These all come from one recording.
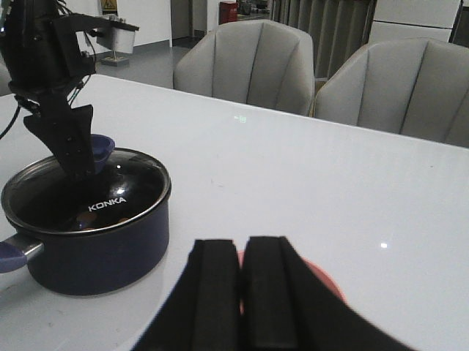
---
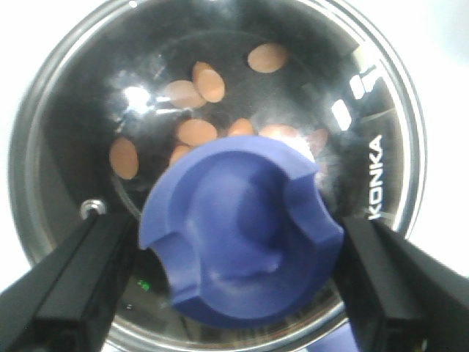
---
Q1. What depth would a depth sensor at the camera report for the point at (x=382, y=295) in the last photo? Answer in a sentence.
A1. The distance from the camera to the point at (x=382, y=295) in the last photo is 0.076 meters.

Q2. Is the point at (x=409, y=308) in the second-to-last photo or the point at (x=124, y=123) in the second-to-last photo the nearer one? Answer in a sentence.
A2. In the depth comparison of the point at (x=409, y=308) in the second-to-last photo and the point at (x=124, y=123) in the second-to-last photo, the closer one is the point at (x=409, y=308) in the second-to-last photo.

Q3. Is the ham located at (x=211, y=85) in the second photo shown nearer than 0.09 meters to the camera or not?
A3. No

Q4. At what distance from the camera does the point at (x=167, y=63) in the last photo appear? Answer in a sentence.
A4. The point at (x=167, y=63) in the last photo appears at a camera distance of 0.217 meters.

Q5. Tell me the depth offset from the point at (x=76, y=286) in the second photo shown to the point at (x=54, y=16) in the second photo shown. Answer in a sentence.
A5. Measured from the camera, the point at (x=54, y=16) in the second photo shown sits behind the point at (x=76, y=286) in the second photo shown by 0.138 meters.

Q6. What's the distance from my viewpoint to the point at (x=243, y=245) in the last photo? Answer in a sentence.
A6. The point at (x=243, y=245) in the last photo lies at roughly 0.111 meters from the camera.

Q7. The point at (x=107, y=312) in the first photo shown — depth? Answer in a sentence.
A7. Judging by eye, the point at (x=107, y=312) in the first photo shown is 0.365 meters from the camera.

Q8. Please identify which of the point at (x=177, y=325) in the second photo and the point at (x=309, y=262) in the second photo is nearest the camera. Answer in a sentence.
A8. The point at (x=177, y=325) in the second photo and the point at (x=309, y=262) in the second photo differ in depth, and the closer of them is the point at (x=309, y=262) in the second photo.

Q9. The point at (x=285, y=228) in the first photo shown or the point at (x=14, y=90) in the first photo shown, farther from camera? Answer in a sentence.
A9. Looking at the point at (x=285, y=228) in the first photo shown and the point at (x=14, y=90) in the first photo shown, the one further back is the point at (x=285, y=228) in the first photo shown.

